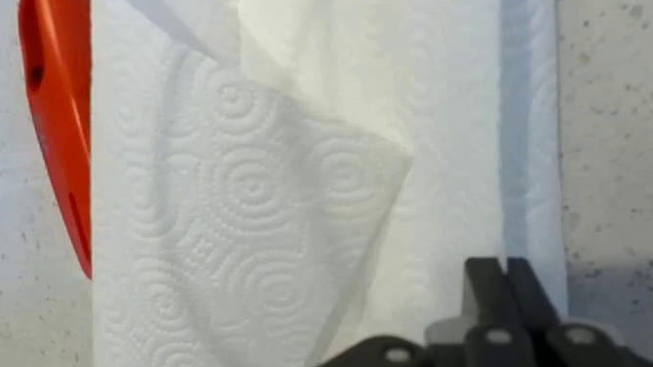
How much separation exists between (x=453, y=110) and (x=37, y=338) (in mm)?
300

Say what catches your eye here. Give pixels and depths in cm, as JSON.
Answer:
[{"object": "paper towel", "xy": [243, 191], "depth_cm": 21.1}]

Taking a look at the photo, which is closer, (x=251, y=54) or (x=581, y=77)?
(x=581, y=77)

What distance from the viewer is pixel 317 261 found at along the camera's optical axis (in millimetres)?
212

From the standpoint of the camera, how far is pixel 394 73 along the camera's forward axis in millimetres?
202

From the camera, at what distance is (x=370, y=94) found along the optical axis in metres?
0.207

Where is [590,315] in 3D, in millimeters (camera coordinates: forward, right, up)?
(209, 79, -40)

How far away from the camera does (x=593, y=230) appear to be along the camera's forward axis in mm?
205

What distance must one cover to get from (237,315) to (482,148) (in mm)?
92

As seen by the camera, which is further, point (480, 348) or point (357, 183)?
point (357, 183)

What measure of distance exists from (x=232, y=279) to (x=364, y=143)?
0.059 metres

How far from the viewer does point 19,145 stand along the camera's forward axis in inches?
14.66

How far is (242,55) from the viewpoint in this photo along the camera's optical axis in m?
0.239

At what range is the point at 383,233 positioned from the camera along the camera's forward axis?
20.7 centimetres

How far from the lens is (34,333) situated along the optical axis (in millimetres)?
397

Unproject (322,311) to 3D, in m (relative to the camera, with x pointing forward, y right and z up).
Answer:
(0.216, -0.001, -0.039)

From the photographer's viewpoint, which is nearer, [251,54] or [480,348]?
[480,348]

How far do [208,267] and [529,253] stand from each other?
9.6 cm
